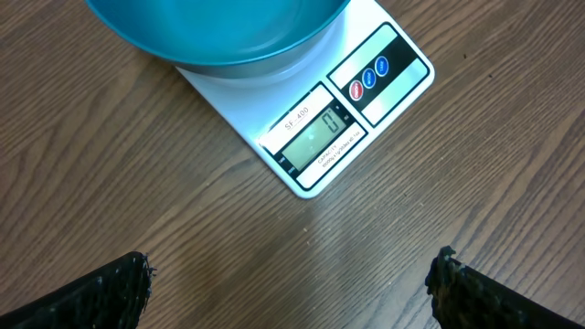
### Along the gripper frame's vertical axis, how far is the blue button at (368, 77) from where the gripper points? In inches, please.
1.3 in up.

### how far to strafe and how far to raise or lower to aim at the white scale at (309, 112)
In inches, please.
0.5 in to the right, then 0.3 in up.

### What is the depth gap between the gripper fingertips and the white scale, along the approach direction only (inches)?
6.0 in.

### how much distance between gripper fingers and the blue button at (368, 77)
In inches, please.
7.2 in.

